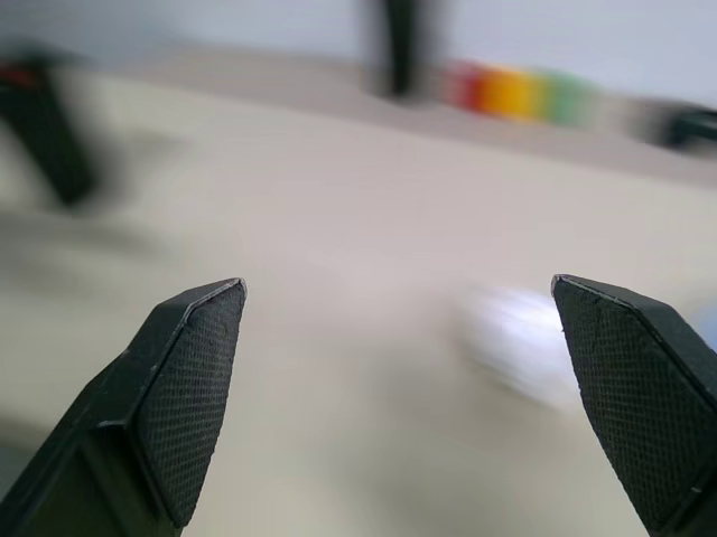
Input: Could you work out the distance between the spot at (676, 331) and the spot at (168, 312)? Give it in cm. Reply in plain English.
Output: The straight-line distance between the spot at (676, 331) and the spot at (168, 312) is 8.0cm.
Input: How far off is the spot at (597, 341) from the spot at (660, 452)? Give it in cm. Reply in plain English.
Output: distance from the spot at (660, 452) to the spot at (597, 341) is roughly 2.2cm
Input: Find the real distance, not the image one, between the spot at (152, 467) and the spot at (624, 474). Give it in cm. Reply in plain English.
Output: Going straight from the spot at (152, 467) to the spot at (624, 474) covers 7.5cm.
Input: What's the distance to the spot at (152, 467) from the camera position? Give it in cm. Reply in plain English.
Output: Seen from the camera, the spot at (152, 467) lies at a depth of 6.0cm.
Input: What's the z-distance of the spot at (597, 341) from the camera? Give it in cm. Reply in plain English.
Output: From the lens, the spot at (597, 341) is about 8.3cm away.
